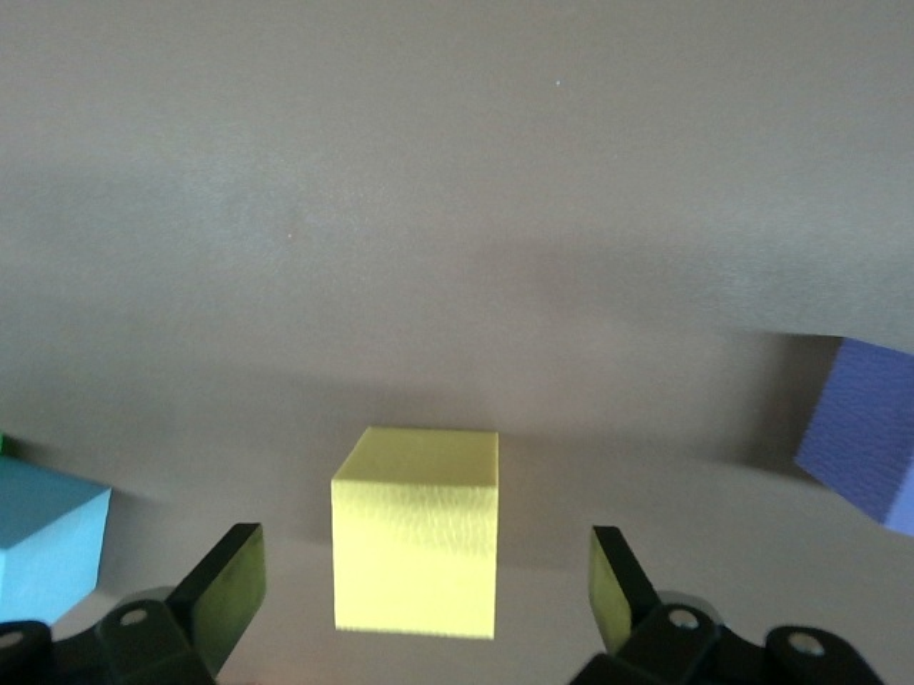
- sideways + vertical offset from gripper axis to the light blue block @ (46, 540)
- left by 17 cm and down by 3 cm
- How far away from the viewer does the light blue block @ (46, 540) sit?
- 24 cm
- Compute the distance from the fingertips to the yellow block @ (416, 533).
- 4 cm
